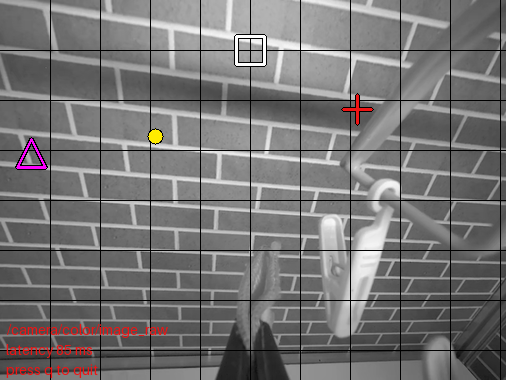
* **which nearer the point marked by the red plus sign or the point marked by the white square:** The point marked by the white square
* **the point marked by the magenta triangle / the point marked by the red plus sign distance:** 0.400 meters
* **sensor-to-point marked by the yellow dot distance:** 0.255 meters
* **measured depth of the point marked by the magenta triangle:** 0.243 meters
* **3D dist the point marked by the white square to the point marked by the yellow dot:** 0.141 meters
